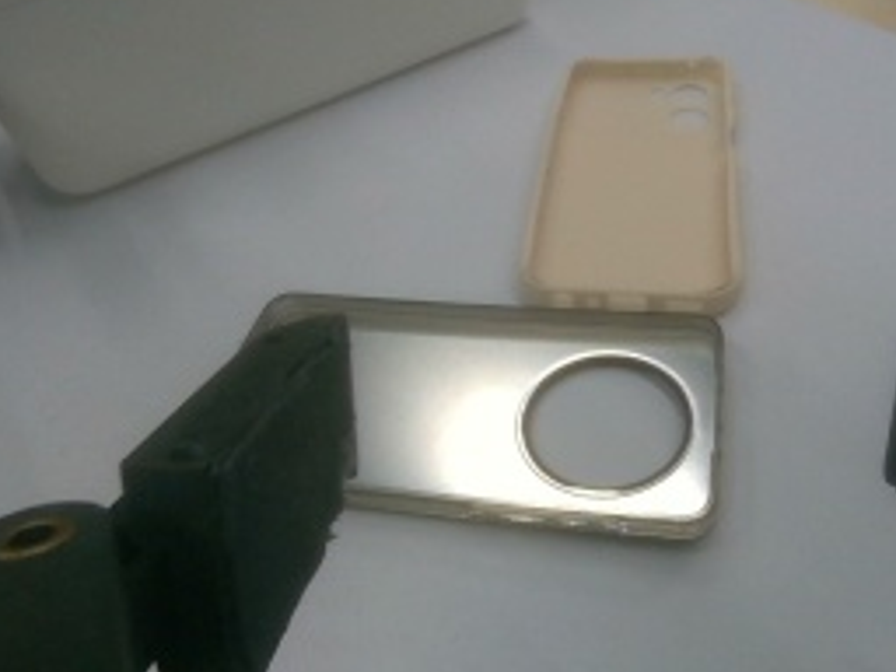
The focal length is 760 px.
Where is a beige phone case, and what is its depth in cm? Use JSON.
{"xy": [631, 229], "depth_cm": 30.8}
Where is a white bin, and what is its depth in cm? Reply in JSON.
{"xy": [225, 1], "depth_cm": 32.7}
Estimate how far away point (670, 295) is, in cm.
27.1
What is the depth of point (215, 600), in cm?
6.5
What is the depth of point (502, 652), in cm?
19.8
